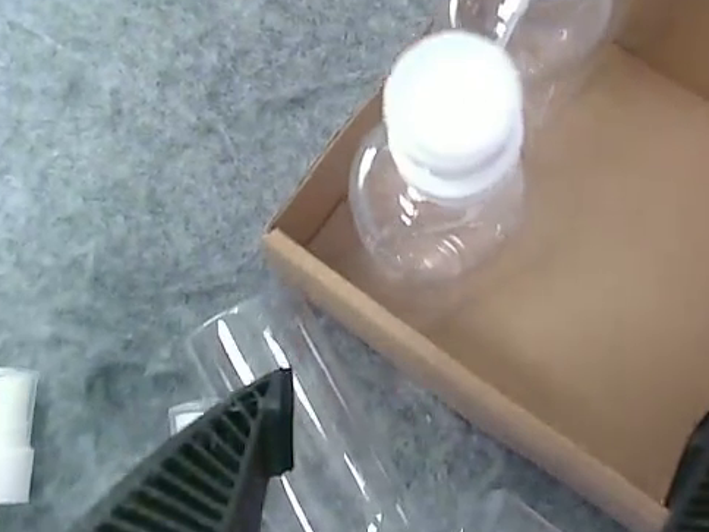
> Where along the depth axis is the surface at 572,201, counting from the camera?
About 0.253m
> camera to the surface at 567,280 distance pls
About 0.245m
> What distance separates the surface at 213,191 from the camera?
About 0.247m
